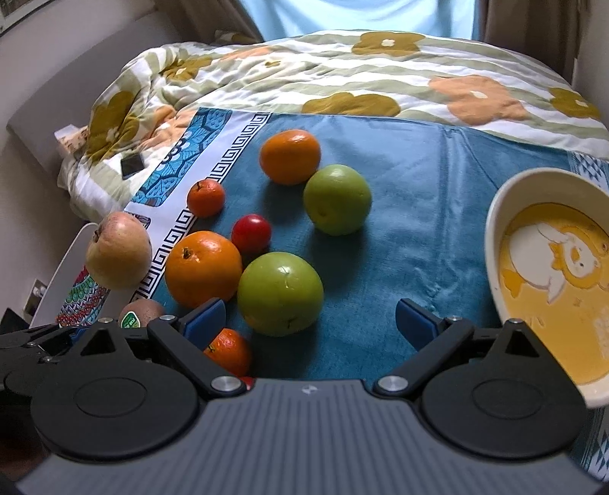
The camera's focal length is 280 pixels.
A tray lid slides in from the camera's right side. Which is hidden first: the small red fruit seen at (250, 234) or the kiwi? The small red fruit.
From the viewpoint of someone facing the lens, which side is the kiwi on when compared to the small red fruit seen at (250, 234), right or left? Right.
